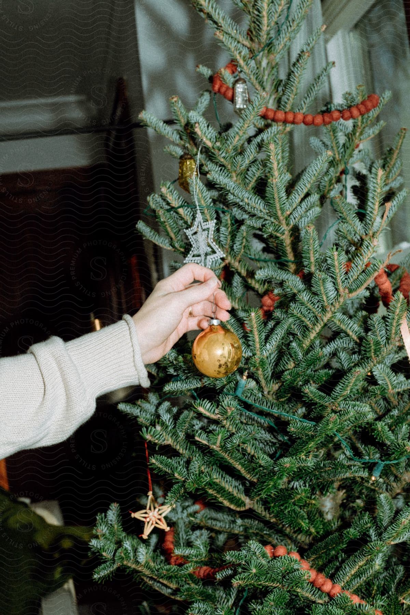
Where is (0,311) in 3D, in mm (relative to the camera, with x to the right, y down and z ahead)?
(-700, 13, 1597)

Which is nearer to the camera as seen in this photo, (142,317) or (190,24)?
(142,317)

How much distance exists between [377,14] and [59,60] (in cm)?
96

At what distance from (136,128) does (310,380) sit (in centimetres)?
112

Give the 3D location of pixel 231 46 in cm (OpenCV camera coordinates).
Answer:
(4, -40, 72)

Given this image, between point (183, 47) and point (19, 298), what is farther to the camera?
point (19, 298)

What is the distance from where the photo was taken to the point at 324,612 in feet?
1.80

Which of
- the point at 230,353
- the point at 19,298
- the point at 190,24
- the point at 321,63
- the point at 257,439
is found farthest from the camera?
the point at 19,298

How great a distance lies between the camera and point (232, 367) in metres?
0.60

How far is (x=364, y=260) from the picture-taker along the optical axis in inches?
24.2

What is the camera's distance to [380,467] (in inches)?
25.1

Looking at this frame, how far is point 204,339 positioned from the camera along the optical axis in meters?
0.61

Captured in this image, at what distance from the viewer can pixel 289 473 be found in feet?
1.96

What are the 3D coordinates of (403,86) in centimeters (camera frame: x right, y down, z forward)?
(41, -46, 97)

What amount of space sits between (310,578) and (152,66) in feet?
4.55

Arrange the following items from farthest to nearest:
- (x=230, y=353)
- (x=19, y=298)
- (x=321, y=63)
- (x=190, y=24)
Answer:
(x=19, y=298)
(x=190, y=24)
(x=321, y=63)
(x=230, y=353)

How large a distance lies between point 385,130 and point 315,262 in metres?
0.56

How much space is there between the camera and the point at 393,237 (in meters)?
1.04

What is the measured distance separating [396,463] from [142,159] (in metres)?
1.21

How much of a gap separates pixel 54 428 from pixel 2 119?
1249 mm

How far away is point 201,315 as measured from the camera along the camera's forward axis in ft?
2.44

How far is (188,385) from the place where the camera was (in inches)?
27.8
